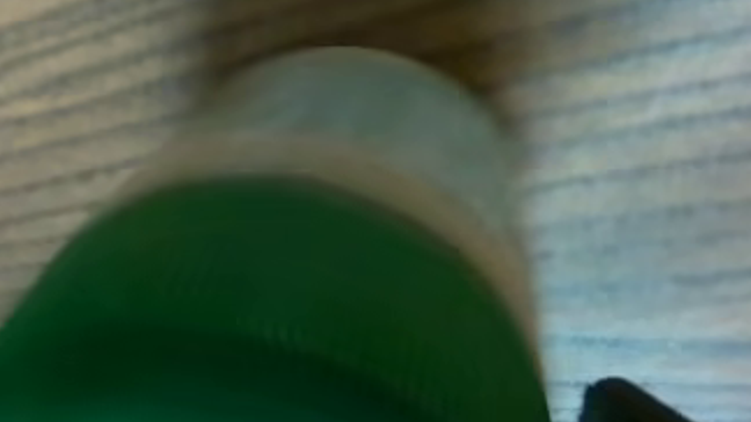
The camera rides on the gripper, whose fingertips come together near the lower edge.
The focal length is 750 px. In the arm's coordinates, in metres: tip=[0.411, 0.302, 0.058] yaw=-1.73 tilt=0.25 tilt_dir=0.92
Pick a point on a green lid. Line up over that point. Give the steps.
Green lid: at (251, 386)
Going straight down, the gripper lands at: (373, 213)
Offset right in the picture ~ 0.000 m
Offset up in the picture ~ 0.020 m (measured in the arm's xy plane; from this camera angle, the point appears below the landing spot)
Picture right, in the arm's axes = (cos(yaw), sin(yaw)) = (cos(-1.73), sin(-1.73)) = (-0.159, -0.987)
Picture up, in the arm's axes = (-sin(yaw), cos(yaw)) = (0.987, -0.159)
Move = offset right * picture right + offset up * picture up = 0.000 * (-0.159, -0.987) + 0.020 * (0.987, -0.159) = (0.020, -0.003) m
Goal = tip + move = (0.411, 0.302) + (0.020, -0.003) = (0.431, 0.299) m
Length of the move = sqrt(0.020**2 + (-0.003)**2) = 0.02022 m
Lined up before the move (within 0.02 m)? 0.02022 >= 0.02, so no
